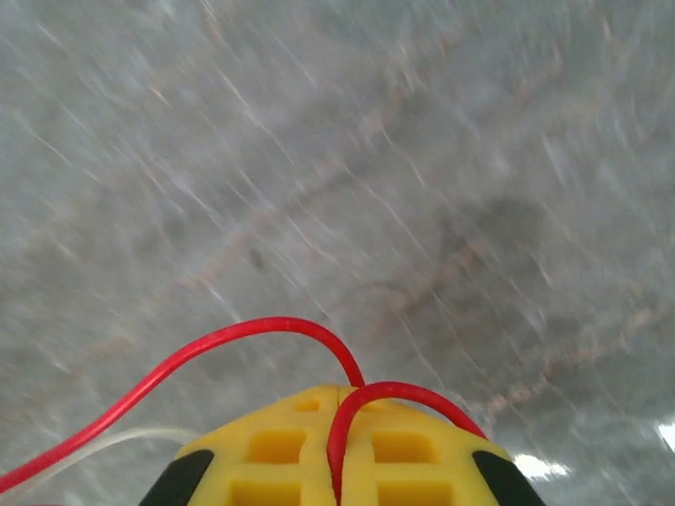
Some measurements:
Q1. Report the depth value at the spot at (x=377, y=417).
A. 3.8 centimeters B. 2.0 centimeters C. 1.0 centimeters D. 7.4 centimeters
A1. D. 7.4 centimeters

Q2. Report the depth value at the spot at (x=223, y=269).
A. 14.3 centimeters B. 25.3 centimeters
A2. A. 14.3 centimeters

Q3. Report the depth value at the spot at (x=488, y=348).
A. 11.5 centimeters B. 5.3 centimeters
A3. A. 11.5 centimeters

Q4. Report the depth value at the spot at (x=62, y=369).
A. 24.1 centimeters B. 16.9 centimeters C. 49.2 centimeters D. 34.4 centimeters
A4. B. 16.9 centimeters

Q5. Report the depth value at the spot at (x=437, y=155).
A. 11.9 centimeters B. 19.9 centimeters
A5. A. 11.9 centimeters

